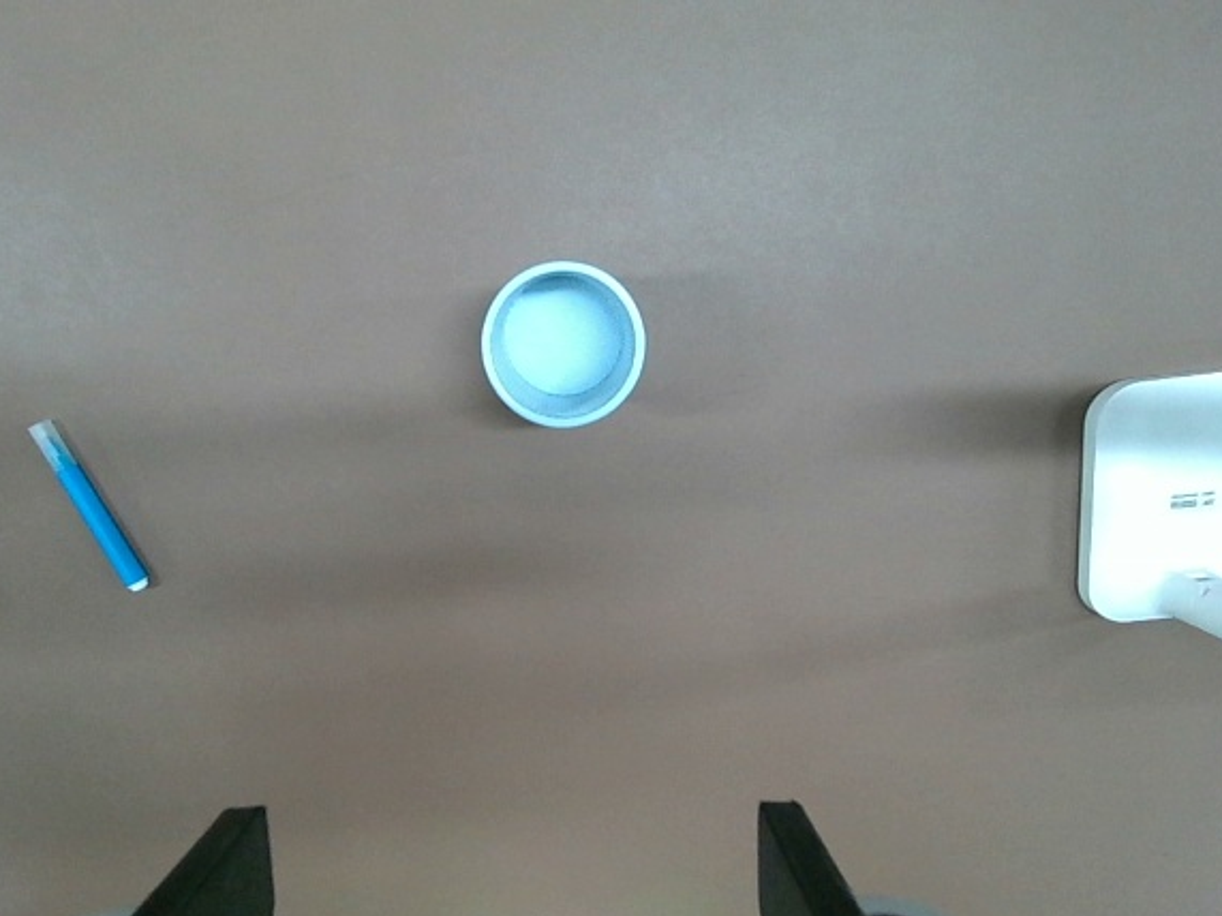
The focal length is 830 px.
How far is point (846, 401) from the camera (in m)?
0.551
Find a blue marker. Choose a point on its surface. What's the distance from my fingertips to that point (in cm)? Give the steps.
Where the fingertips would meet: pixel (515, 818), depth ≈ 16.4 cm
Blue marker: pixel (43, 433), depth ≈ 56.3 cm
Ahead = object depth - fingertip depth = 56.3 - 16.4 = 39.9 cm
Right of the fingertips ≈ -35.0 cm
Down from the fingertips ≈ -11.7 cm
Distance = sqrt(ahead^2 + right^2 + down^2) = sqrt(39.9^2 + (-35.0)^2 + (-11.7)^2) = 54.3 cm
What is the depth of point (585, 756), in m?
0.630
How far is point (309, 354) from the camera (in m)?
0.552
